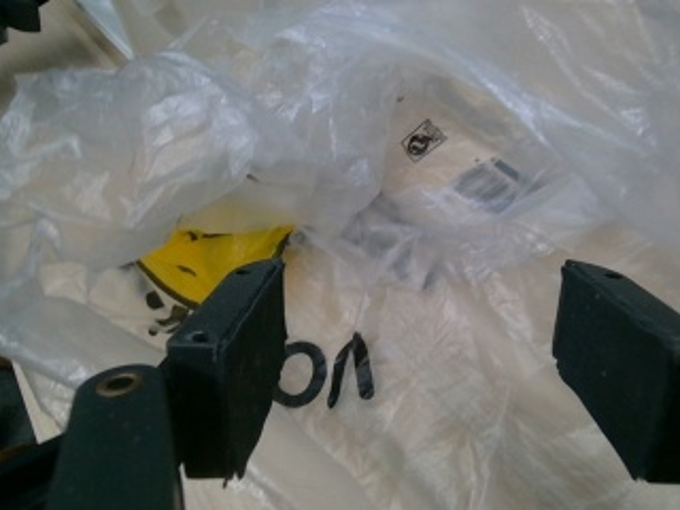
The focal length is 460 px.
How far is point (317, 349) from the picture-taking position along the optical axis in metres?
0.19

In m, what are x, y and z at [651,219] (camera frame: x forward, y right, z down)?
(0.172, 0.122, -0.014)

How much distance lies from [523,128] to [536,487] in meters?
0.16

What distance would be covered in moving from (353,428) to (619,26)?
0.24 metres

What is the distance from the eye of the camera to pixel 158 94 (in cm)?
17.2

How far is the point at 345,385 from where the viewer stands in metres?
0.18

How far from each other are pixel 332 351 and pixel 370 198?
2.62 inches

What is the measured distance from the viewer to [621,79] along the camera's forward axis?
0.21 m

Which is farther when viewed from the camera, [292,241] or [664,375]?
[292,241]

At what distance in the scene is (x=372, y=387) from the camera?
0.17 meters

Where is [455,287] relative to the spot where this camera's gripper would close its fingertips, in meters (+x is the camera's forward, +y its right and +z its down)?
(0.072, 0.029, 0.007)

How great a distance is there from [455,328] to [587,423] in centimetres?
5.4

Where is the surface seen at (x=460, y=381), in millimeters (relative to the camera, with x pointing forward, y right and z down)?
(163, 43, 46)

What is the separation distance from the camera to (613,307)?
7.6 centimetres

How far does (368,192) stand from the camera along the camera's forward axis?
0.20 metres

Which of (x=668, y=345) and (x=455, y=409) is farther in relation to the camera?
(x=455, y=409)

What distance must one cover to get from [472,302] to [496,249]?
0.083 feet

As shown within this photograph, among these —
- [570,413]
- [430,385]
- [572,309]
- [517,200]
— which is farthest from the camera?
[517,200]

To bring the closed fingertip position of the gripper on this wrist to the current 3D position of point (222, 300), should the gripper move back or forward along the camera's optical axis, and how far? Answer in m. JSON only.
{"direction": "back", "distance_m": 0.028}

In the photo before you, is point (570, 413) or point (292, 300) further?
point (292, 300)

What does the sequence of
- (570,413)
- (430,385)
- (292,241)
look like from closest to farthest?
(570,413)
(430,385)
(292,241)

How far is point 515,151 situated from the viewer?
0.21 metres

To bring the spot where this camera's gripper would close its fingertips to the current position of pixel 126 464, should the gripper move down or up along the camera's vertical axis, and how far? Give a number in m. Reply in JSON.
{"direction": "down", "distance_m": 0.017}

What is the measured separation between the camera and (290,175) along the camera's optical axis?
6.96 inches

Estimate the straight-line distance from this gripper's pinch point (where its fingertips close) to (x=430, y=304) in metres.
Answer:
0.08

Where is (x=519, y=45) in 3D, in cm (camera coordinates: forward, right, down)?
(25.1, 10.1, -11.8)
